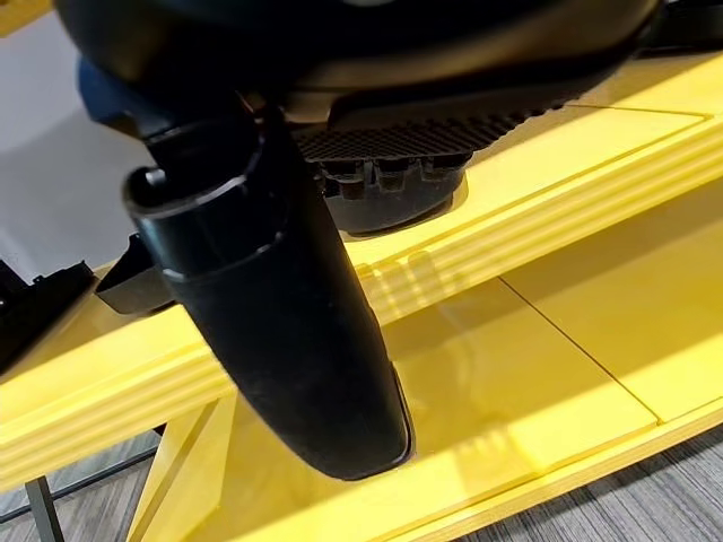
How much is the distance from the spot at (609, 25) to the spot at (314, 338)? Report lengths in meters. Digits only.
0.066

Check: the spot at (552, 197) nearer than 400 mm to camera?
yep

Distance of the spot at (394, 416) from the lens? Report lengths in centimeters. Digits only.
8.3

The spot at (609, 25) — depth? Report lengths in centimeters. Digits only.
4.8

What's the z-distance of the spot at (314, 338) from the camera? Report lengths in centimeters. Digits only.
6.4

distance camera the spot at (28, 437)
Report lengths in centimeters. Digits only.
25.8

